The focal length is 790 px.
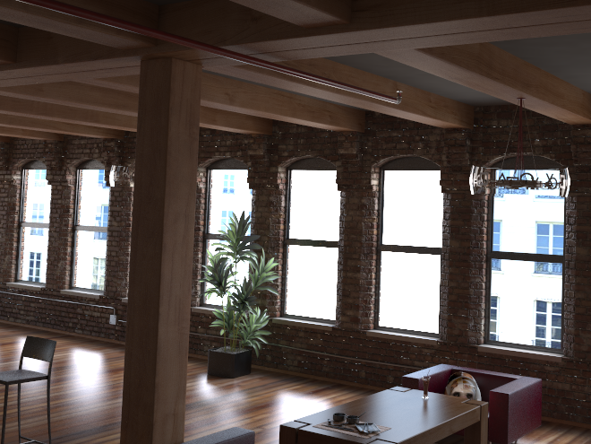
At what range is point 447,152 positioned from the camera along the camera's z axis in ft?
29.5

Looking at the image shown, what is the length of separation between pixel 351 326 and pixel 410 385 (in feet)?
8.01

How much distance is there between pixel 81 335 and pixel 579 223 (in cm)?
812

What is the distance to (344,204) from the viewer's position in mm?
10048

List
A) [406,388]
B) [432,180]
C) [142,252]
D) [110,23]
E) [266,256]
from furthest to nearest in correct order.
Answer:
[266,256] > [432,180] > [406,388] > [142,252] > [110,23]

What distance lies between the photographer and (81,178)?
13.4 meters

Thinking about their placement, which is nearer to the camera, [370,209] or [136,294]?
[136,294]

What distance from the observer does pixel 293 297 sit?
1070 cm

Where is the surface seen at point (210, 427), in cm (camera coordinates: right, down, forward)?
(-81, 198, 791)

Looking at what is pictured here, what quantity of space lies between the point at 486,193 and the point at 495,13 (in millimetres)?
2766

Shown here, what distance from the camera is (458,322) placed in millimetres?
9083

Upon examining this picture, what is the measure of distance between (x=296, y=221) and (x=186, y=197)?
547cm

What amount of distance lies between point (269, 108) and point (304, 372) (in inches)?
148

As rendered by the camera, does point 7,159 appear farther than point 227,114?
Yes

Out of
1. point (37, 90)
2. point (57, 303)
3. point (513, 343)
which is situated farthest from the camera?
point (57, 303)

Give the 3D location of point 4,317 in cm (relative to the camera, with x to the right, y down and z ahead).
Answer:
(-501, 162, 1420)

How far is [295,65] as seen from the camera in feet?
20.3

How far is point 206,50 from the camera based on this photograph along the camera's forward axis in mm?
4531

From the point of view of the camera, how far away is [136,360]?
526cm

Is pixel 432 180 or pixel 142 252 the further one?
pixel 432 180

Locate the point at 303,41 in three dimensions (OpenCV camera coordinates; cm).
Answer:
(4, -103, 447)

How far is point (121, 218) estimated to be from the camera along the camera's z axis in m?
12.5

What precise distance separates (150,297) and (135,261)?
10.6 inches
